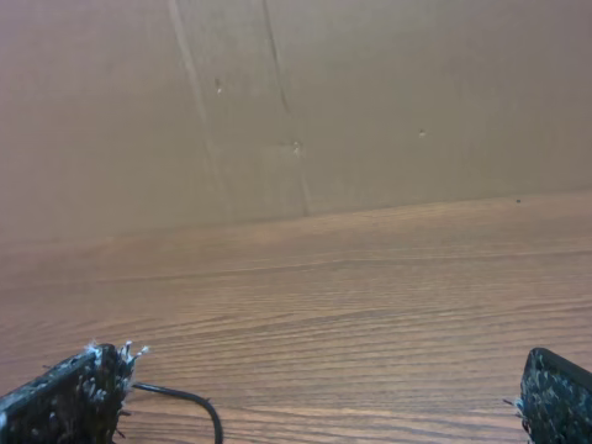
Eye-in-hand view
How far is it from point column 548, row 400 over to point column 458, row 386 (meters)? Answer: They're about 0.247 meters apart.
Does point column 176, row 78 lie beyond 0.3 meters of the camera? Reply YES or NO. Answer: YES
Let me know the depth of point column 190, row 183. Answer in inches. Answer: About 27.5 inches from the camera.
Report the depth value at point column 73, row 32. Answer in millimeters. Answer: About 637 millimeters from the camera.
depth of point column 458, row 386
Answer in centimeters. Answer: Its depth is about 29.8 centimeters.
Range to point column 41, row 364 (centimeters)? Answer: Depth: 45.6 centimeters.
